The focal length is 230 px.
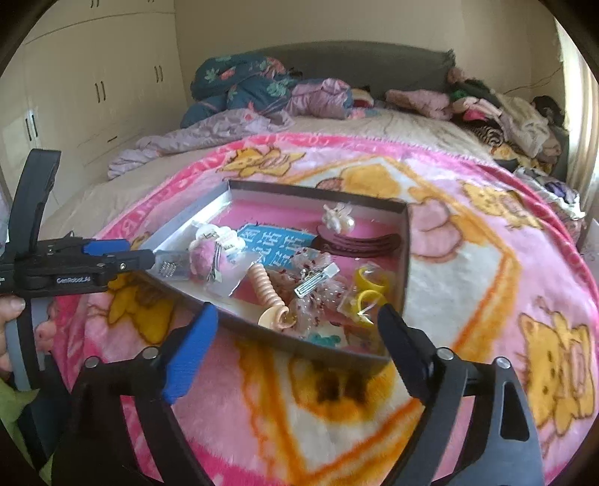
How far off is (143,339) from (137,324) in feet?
0.081

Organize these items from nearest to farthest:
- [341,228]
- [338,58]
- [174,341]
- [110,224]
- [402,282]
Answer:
[174,341] → [402,282] → [341,228] → [110,224] → [338,58]

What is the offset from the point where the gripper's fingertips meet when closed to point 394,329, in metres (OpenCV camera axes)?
(0.040, -0.002, -0.043)

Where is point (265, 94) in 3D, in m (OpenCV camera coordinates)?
(-0.172, -0.840, 1.063)

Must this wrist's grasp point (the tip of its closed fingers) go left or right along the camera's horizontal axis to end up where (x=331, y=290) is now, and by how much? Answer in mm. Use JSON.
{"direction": "right", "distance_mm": 30}

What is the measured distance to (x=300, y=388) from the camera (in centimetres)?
16.3

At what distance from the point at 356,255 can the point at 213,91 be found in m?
1.374

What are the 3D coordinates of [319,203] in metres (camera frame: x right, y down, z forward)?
(0.034, -0.064, 0.341)

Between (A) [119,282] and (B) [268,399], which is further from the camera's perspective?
(A) [119,282]

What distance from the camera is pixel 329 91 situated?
3.368 feet

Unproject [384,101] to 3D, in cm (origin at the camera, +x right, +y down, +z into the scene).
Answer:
(69.7, -115.0, 147.7)

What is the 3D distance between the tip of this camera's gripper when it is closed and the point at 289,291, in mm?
74

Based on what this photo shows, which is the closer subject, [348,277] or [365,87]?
[348,277]

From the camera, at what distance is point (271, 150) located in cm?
60.7

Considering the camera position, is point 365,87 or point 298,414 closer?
point 298,414

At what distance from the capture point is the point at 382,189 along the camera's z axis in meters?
0.399

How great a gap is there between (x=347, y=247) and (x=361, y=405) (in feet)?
0.571

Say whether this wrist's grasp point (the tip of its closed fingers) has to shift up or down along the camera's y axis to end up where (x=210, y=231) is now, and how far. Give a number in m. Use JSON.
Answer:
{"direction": "up", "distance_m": 0.054}

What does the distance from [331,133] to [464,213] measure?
0.636 meters

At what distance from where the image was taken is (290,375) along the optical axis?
172 millimetres

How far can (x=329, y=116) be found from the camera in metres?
1.061

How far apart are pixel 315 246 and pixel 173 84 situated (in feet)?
9.857

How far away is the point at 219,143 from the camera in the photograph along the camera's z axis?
81.2cm

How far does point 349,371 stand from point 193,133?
111.2 cm

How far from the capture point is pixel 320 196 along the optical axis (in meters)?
0.337

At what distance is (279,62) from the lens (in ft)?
3.943

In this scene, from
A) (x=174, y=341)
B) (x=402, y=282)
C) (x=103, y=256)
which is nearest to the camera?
(x=174, y=341)
